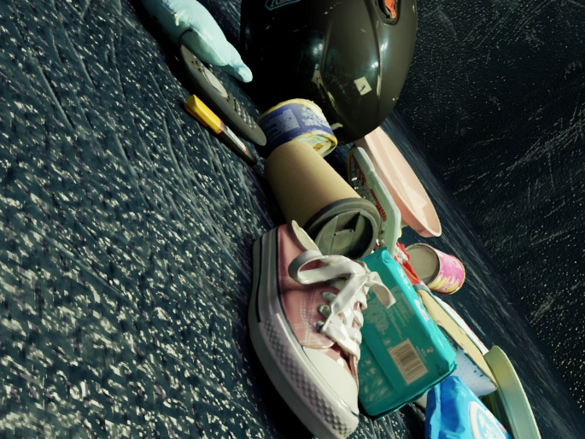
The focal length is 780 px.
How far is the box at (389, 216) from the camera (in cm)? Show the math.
Opposite edges: (351, 147), (418, 285)
True size parallel to the image plane ≈ 21.0 cm
Apparent size = √((418 − 351)² + (285 − 147)²) = 153 px
Depth = focal length × true size ÷ apparent size = 780 × 21.0 ÷ 153 = 107.1 cm
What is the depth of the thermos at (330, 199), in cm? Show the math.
Opposite edges: (269, 155), (371, 251)
True size parallel to the image plane ≈ 14.6 cm
Apparent size = √((371 − 269)² + (251 − 155)²) = 140 px
Depth = focal length × true size ÷ apparent size = 780 × 14.6 ÷ 140 = 81.3 cm
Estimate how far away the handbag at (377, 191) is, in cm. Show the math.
Opposite edges: (350, 149), (397, 241)
True size parallel to the image plane ≈ 17.8 cm
Apparent size = √((397 − 350)² + (241 − 149)²) = 103 px
Depth = focal length × true size ÷ apparent size = 780 × 17.8 ÷ 103 = 134.8 cm
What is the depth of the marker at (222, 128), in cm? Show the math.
Opposite edges: (186, 98), (255, 163)
True size parallel to the image plane ≈ 9.5 cm
Apparent size = √((255 − 186)² + (163 − 98)²) = 95 px
Depth = focal length × true size ÷ apparent size = 780 × 9.5 ÷ 95 = 78.0 cm
